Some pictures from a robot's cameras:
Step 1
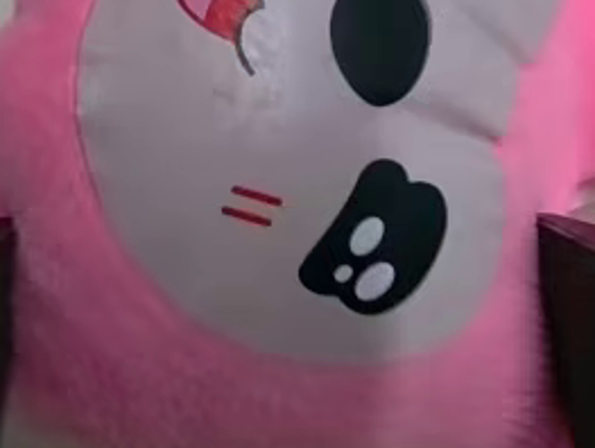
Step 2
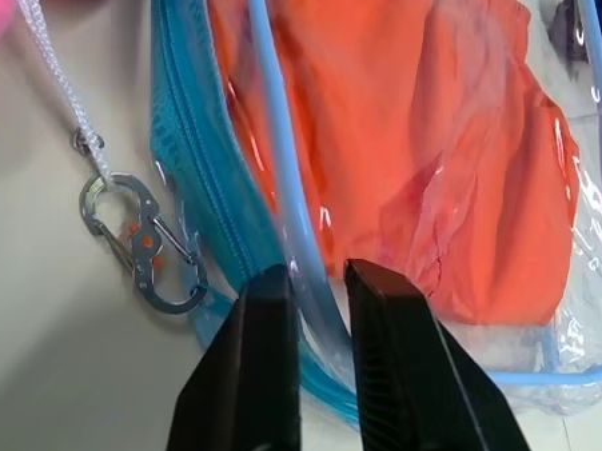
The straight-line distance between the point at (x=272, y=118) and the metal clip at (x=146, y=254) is 0.040 m.
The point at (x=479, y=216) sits 0.168 m from the camera.
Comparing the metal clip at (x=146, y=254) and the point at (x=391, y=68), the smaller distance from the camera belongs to the metal clip at (x=146, y=254).
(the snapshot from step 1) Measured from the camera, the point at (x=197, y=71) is 0.087 m away.
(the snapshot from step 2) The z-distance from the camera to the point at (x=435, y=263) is 0.149 m.
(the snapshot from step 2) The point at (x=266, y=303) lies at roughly 0.077 m from the camera.
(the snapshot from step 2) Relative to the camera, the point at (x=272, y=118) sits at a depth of 0.107 m.
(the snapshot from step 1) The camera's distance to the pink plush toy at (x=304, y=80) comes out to 0.088 m.
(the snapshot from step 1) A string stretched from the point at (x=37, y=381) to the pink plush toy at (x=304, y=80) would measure 0.041 m.
